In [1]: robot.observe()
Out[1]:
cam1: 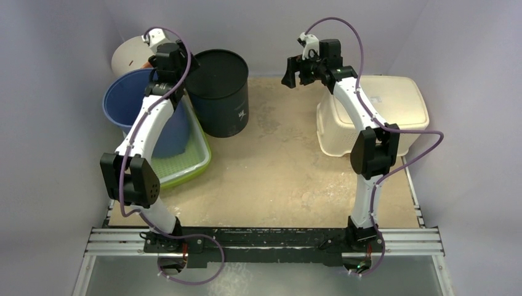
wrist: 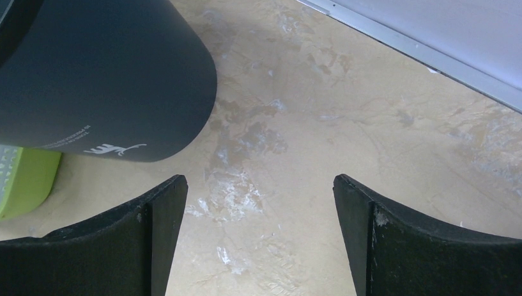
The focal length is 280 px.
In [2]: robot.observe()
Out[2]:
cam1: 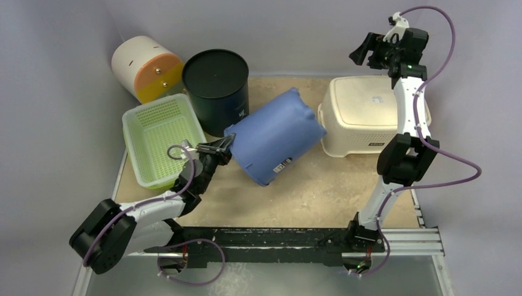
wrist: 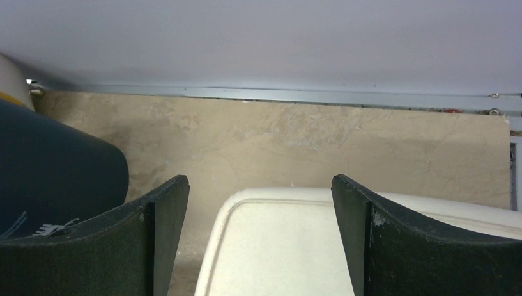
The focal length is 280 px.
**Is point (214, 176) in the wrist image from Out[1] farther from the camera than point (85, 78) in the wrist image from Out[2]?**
no

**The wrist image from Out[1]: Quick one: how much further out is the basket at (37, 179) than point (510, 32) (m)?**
0.13

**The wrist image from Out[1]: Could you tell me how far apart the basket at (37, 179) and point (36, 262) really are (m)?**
0.44

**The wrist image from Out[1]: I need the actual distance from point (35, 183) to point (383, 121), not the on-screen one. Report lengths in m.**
0.49

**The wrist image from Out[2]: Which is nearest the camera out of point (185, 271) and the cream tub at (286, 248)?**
cream tub at (286, 248)

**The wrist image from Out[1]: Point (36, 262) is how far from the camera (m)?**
0.05

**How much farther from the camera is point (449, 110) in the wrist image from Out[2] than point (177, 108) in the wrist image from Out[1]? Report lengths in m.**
0.09

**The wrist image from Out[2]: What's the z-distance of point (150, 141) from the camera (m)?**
0.57

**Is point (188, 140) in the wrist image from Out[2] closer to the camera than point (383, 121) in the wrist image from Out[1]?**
no

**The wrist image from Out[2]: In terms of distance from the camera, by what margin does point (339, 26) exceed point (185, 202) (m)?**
0.19

